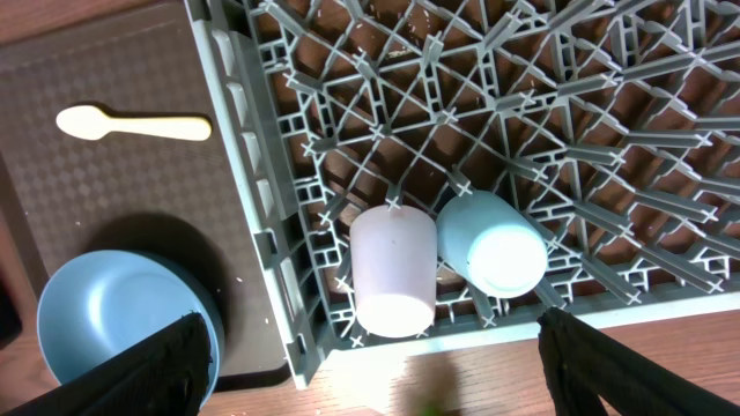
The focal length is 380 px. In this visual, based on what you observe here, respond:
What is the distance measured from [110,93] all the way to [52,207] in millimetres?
153

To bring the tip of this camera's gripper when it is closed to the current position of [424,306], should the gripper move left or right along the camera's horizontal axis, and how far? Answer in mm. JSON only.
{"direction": "right", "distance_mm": 42}

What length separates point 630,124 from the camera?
328 mm

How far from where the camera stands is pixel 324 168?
37.1 centimetres

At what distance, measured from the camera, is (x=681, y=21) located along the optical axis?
298mm

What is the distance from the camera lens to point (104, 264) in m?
0.392

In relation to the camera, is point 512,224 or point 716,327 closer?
point 512,224

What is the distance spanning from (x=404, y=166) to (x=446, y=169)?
40 mm

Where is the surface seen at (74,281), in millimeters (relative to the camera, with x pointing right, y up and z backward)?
(-307, -79, -391)

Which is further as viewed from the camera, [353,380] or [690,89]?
[353,380]

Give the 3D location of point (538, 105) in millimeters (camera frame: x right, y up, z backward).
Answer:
(150, 88, -326)

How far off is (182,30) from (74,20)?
0.378 ft

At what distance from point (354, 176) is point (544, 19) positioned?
210mm

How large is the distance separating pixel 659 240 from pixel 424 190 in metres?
0.218

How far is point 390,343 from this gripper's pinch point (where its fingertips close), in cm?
30.0

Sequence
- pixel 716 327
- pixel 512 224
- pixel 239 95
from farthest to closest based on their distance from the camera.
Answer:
pixel 716 327 → pixel 239 95 → pixel 512 224

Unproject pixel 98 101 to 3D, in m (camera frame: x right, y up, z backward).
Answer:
(-0.278, 0.109, -0.386)

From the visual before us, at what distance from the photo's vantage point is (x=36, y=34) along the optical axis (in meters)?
0.380

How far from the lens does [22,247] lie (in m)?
0.434

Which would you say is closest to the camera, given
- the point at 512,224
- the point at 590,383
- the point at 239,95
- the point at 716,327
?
the point at 590,383

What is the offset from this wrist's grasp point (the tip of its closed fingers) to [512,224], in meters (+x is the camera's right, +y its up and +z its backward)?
(0.101, 0.022, -0.163)

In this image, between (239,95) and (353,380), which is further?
(353,380)

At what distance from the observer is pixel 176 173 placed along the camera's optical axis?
1.289 feet

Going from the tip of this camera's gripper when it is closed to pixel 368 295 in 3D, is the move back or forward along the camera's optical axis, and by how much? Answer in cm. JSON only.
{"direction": "forward", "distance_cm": 17.8}

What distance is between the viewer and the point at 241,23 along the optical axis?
1.106 ft

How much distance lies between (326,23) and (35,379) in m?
0.563

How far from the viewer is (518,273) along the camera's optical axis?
0.856ft
